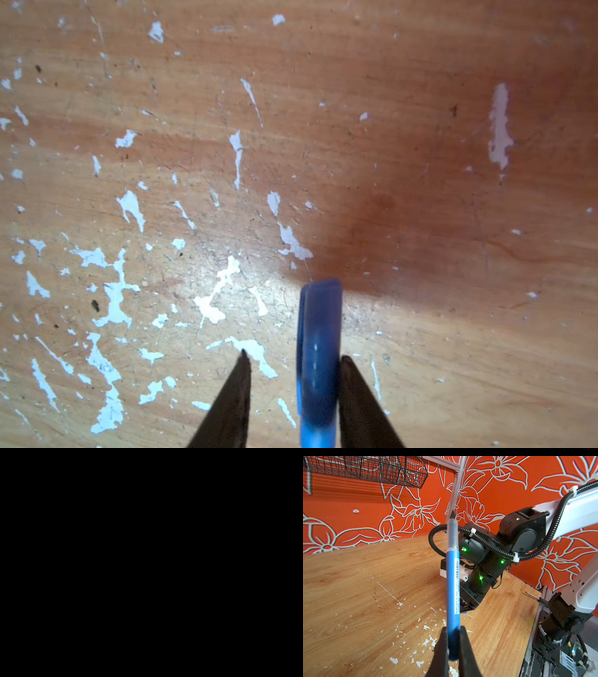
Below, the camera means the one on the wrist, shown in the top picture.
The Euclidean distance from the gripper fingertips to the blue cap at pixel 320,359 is 1.8 cm.
